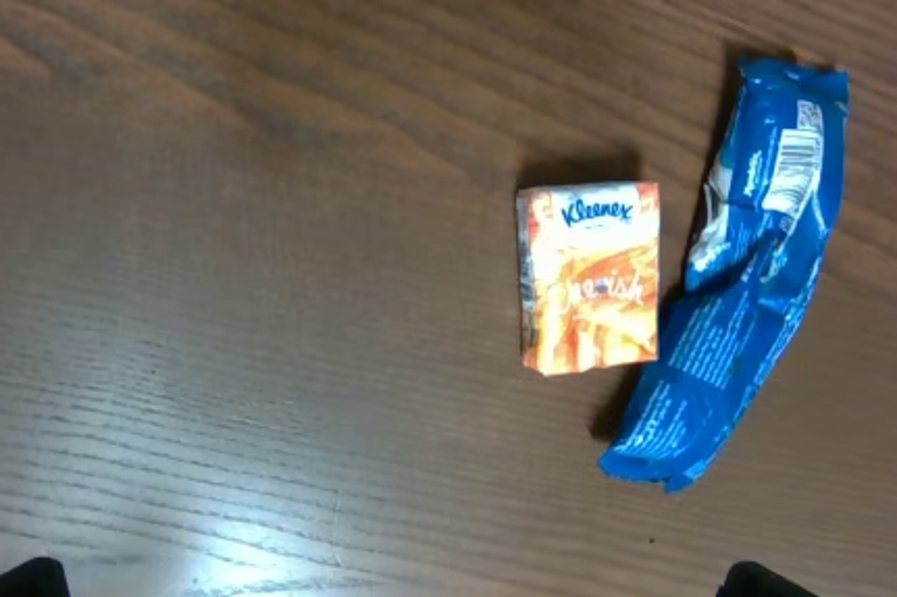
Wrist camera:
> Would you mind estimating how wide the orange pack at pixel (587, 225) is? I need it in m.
0.055m.
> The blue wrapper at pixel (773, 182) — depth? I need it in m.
0.270m.
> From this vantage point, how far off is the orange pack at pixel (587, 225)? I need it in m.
0.259m.
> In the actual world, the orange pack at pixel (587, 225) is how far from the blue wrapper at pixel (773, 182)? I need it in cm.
8.1cm.
